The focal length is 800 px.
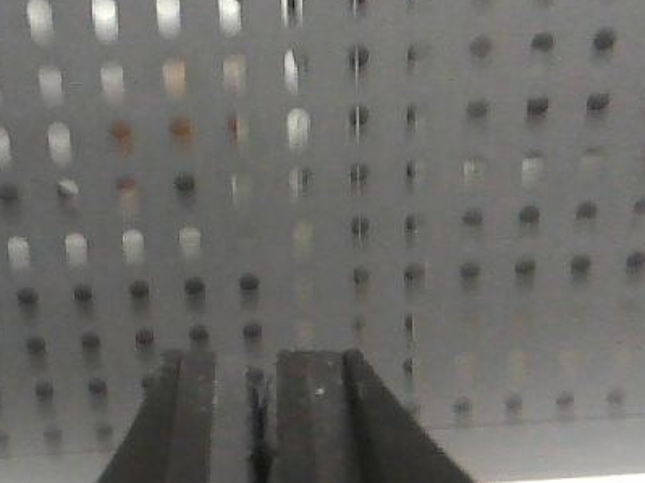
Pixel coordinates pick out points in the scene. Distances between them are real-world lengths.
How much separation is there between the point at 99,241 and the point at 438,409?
0.105m

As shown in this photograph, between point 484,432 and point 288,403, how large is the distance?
0.507 feet

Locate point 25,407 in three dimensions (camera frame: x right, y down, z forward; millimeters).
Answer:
(-86, 48, 230)

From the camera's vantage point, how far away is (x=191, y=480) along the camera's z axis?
0.260 ft

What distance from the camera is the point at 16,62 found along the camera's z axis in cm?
18.8

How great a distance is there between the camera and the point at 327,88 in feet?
0.650

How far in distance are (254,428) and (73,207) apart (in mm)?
132

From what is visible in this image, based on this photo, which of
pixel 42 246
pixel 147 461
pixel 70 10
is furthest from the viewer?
pixel 42 246

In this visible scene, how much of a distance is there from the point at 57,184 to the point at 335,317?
8.1cm

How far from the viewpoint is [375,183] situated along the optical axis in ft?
0.693

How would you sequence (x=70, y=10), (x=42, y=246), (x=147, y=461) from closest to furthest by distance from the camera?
(x=147, y=461)
(x=70, y=10)
(x=42, y=246)

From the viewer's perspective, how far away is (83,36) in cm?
18.7

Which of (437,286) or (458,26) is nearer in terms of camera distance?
(458,26)

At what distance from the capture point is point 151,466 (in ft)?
0.265

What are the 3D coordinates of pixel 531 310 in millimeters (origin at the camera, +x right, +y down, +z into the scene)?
(59, 19, 233)

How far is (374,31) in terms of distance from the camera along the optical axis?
19.3 centimetres

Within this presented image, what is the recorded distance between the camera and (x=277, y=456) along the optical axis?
0.278ft

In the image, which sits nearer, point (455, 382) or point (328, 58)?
point (328, 58)

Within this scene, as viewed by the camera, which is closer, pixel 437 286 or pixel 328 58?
pixel 328 58

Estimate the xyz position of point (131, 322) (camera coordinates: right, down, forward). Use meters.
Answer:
(-0.053, 0.022, 0.220)

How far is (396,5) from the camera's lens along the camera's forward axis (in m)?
0.191

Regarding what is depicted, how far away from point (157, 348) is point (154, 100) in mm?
69

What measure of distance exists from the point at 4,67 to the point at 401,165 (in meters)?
0.103
